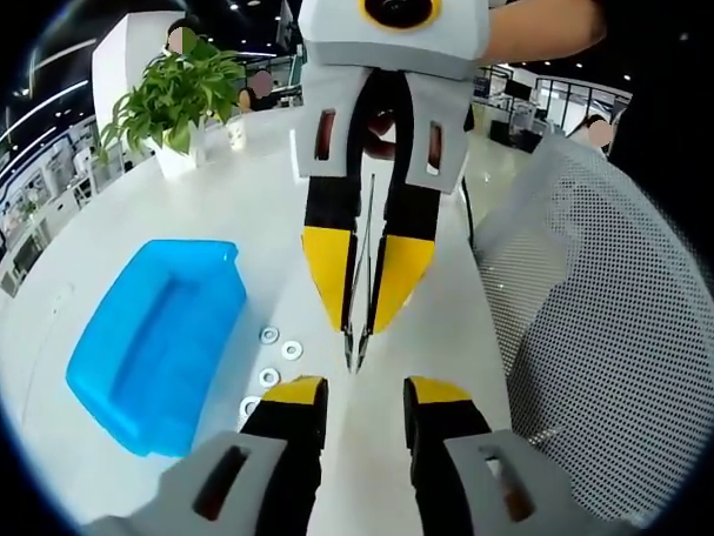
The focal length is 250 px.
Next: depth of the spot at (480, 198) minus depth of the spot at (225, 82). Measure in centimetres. 166.2 centimetres
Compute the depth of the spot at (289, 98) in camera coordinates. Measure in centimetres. 186.6 centimetres
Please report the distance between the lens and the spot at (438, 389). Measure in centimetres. 8.9 centimetres
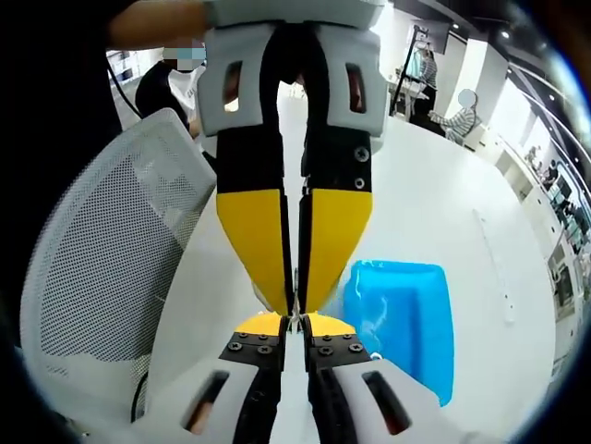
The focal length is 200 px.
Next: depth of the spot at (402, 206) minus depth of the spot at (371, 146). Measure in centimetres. 24.5 centimetres
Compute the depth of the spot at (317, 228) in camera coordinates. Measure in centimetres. 6.3 centimetres
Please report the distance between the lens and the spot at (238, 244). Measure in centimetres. 6.2 centimetres
